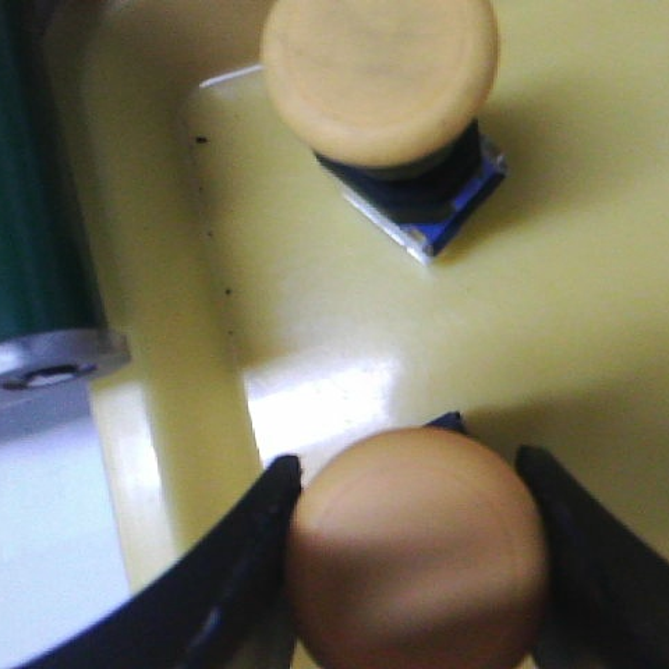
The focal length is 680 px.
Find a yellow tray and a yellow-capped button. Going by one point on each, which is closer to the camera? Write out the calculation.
Yellow tray: pixel (641, 312), depth ≈ 17.3 cm
Yellow-capped button: pixel (378, 82), depth ≈ 10.7 cm
Comparison: 10.7 < 17.3
Closer: yellow-capped button
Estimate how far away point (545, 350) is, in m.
0.17
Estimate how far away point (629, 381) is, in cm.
17.2
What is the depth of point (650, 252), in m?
0.17
